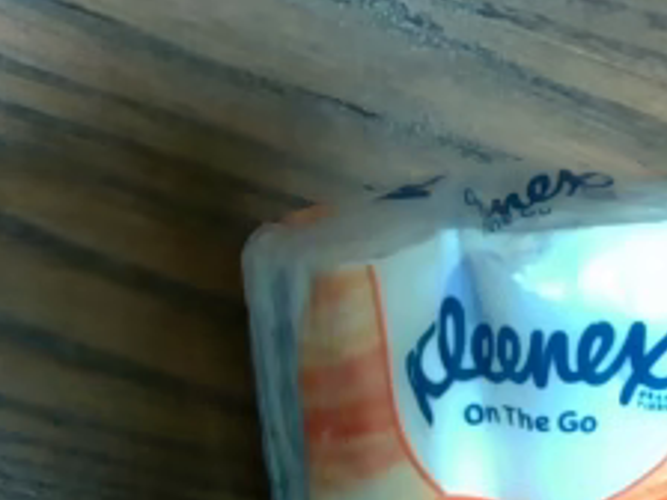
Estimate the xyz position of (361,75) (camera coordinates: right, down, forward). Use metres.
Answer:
(0.003, -0.018, 0.102)

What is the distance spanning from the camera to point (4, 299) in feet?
0.328

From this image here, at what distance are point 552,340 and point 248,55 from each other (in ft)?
0.142

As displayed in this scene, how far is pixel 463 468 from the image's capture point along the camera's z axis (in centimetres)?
8.4

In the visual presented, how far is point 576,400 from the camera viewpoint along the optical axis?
83 millimetres

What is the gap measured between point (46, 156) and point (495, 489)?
0.055 metres

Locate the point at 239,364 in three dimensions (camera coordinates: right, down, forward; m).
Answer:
(-0.010, 0.012, 0.104)

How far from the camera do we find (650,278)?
81mm

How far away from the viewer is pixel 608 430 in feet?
0.273

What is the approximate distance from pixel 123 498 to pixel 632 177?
6.6 cm

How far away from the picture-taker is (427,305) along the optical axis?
82 millimetres

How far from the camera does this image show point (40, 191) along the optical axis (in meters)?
0.099

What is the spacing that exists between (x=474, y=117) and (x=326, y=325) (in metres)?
0.034

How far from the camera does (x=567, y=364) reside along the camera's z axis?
82 millimetres

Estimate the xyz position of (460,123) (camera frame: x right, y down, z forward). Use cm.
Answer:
(1.4, -1.3, 10.4)

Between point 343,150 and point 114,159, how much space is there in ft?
0.077

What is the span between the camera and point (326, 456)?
0.273 feet
